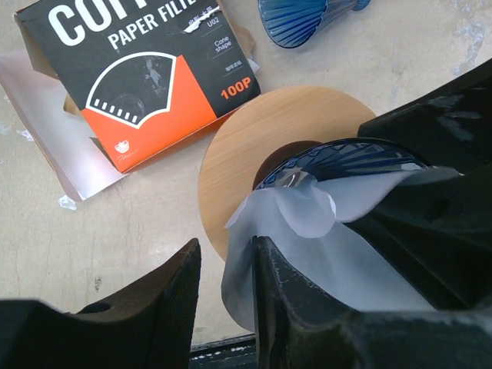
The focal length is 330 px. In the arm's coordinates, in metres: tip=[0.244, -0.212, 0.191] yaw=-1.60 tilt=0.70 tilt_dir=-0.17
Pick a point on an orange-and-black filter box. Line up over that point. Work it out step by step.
Orange-and-black filter box: at (144, 57)
Spot straight below the gripper: (226, 222)
Error right in the picture ~ -0.056 m
Error up in the picture ~ 0.106 m
Picture right, in the arm's axes = (cos(yaw), sin(yaw)) = (cos(-1.60), sin(-1.60)) = (-0.029, -1.000)
Picture up, in the arm's axes = (-sin(yaw), cos(yaw)) = (1.000, -0.029)
Move = error right * picture right + error up * picture up = -0.056 * (-0.029, -1.000) + 0.106 * (1.000, -0.029) = (0.108, 0.053) m
New position = tip + move = (0.244, -0.212) + (0.108, 0.053) = (0.352, -0.159) m
Distance to move = sqrt(0.108**2 + 0.053**2) = 0.120 m
Lined up before moving (within 0.02 m)? 0.120 >= 0.02, so no
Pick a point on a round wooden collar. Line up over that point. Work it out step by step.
Round wooden collar: at (301, 113)
Spot straight below the gripper: (226, 222)
Error right in the picture ~ 0.042 m
Error up in the picture ~ 0.060 m
Picture right, in the arm's axes = (cos(yaw), sin(yaw)) = (cos(-1.60), sin(-1.60)) = (-0.029, -1.000)
Picture up, in the arm's axes = (-sin(yaw), cos(yaw)) = (1.000, -0.029)
Move = error right * picture right + error up * picture up = 0.042 * (-0.029, -1.000) + 0.060 * (1.000, -0.029) = (0.059, -0.044) m
New position = tip + move = (0.244, -0.212) + (0.059, -0.044) = (0.303, -0.256) m
Distance to move = sqrt(0.059**2 + (-0.044)**2) = 0.074 m
Lined up before moving (within 0.02 m)? 0.074 >= 0.02, so no
